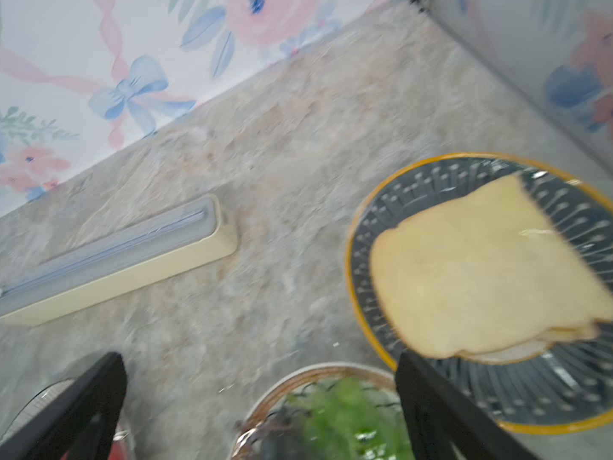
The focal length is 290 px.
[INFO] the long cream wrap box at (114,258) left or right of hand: Left.
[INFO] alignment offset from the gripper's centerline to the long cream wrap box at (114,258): Left by 0.187 m and down by 0.123 m.
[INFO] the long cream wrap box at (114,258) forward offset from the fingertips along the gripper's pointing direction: 0.220 m.
